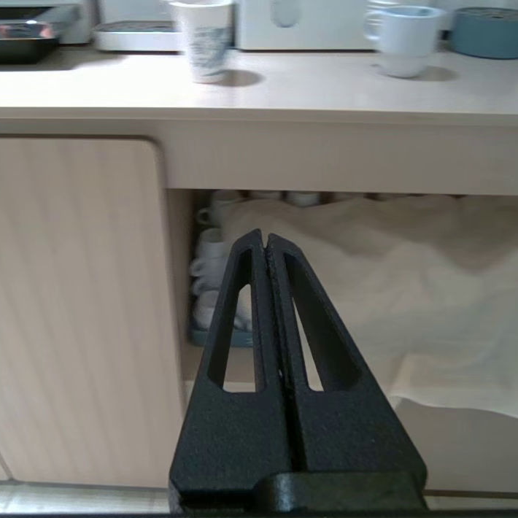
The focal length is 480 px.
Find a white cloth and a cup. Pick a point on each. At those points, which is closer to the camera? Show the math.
White cloth: pixel (474, 281), depth ≈ 79.3 cm
Cup: pixel (209, 49), depth ≈ 56.8 cm
Depths: 56.8 < 79.3
Closer: cup
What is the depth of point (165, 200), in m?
0.602
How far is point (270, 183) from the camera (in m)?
0.592
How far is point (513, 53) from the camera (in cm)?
69.3
